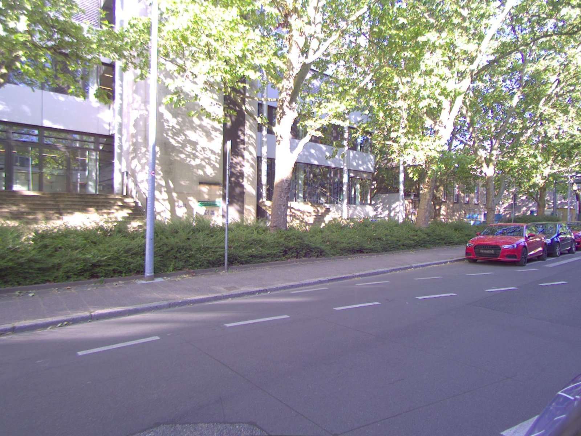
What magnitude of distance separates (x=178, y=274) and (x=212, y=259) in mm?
1000

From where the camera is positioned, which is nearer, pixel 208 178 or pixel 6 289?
pixel 6 289

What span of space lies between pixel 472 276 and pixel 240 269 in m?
6.03

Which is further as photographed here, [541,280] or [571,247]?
[571,247]

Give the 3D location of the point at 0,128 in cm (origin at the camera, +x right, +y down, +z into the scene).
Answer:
(-1495, -443, 1809)

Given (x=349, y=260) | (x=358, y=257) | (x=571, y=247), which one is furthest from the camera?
(x=571, y=247)

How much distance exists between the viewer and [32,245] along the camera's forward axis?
7.21 m

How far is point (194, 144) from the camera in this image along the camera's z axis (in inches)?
681

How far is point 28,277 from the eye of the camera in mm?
6648

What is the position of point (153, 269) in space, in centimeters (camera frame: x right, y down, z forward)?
(-301, 109, 784)

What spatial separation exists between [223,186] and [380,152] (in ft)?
78.1

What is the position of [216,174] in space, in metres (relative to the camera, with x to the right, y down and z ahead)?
(-3.73, -2.14, 18.16)

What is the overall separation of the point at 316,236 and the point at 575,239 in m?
13.1

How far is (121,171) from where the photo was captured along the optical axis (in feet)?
52.6

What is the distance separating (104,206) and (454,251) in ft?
47.7

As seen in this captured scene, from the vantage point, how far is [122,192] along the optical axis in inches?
667

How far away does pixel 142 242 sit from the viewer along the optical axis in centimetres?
851

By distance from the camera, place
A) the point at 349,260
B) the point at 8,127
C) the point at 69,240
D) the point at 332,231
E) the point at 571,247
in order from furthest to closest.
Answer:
the point at 8,127, the point at 571,247, the point at 332,231, the point at 349,260, the point at 69,240

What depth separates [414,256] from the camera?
43.7ft

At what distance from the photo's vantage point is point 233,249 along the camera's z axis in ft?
31.5

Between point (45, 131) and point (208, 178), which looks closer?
point (208, 178)

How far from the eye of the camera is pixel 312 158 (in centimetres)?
2933

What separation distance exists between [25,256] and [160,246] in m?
2.94
